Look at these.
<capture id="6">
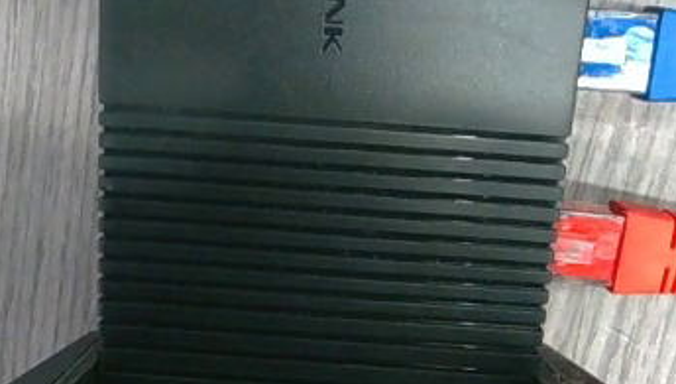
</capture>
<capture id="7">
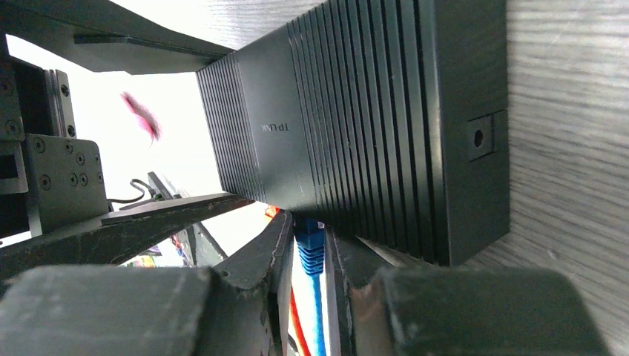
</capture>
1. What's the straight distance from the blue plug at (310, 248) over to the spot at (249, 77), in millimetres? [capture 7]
72 mm
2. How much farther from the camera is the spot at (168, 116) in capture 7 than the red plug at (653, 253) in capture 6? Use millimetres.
226 mm
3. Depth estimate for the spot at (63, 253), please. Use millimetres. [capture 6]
148 mm
